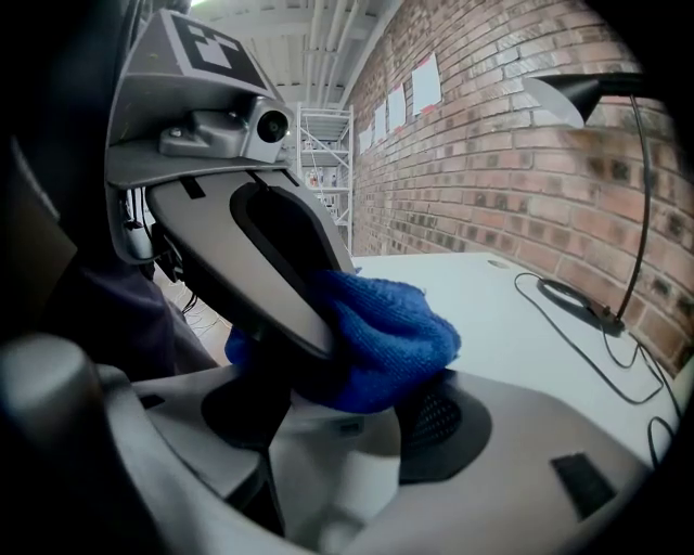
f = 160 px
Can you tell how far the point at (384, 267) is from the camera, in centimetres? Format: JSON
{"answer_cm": 29.1}
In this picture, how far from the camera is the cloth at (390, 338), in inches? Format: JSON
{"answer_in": 2.6}
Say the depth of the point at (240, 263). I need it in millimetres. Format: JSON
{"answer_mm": 61}
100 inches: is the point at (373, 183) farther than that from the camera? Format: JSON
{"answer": false}
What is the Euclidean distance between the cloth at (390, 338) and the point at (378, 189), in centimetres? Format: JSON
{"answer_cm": 128.0}
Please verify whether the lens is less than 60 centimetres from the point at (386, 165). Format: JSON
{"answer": false}
